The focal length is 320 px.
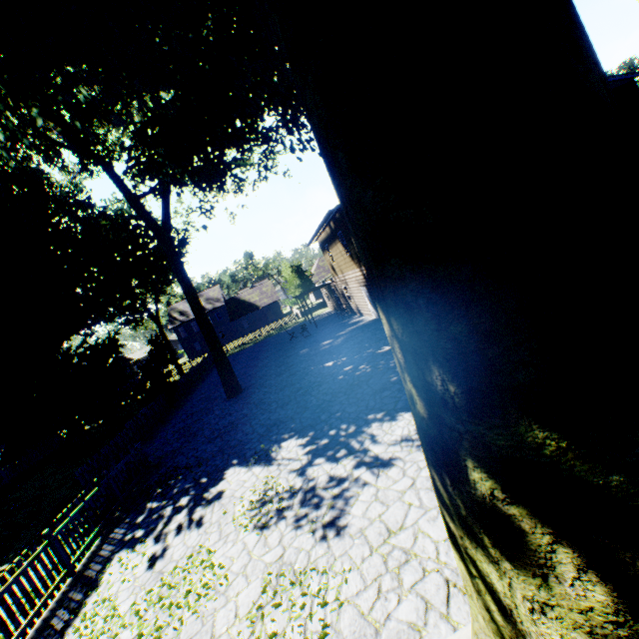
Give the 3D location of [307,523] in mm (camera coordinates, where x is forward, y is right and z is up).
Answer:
(5762, -225, -3682)

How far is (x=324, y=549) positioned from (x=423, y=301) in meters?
4.97

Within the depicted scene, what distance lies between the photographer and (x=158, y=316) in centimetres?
3466

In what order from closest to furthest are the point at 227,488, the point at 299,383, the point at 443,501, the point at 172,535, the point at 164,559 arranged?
the point at 443,501 → the point at 164,559 → the point at 172,535 → the point at 227,488 → the point at 299,383

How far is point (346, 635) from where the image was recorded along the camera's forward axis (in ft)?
12.3

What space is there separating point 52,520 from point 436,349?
15761mm

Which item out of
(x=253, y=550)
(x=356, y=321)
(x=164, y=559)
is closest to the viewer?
(x=253, y=550)

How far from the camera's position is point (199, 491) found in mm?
8711

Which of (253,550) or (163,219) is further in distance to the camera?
(163,219)

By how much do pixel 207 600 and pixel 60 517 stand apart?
5228 mm

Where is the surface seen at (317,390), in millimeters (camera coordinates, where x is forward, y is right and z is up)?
(12391, -97, -2769)

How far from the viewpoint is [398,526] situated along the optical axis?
4.85 meters

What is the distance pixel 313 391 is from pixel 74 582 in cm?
807

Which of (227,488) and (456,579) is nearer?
(456,579)

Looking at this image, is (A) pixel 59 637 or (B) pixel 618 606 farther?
(A) pixel 59 637

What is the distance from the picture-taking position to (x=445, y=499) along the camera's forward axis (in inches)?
100

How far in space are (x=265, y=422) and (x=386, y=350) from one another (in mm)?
5653

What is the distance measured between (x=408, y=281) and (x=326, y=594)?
4.67 m

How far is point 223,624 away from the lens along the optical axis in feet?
15.0

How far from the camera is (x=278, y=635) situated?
408 centimetres

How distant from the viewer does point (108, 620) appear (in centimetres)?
560

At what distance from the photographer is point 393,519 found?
5.02 metres

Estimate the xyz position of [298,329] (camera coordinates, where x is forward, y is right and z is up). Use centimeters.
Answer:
(3297, -222, -108)
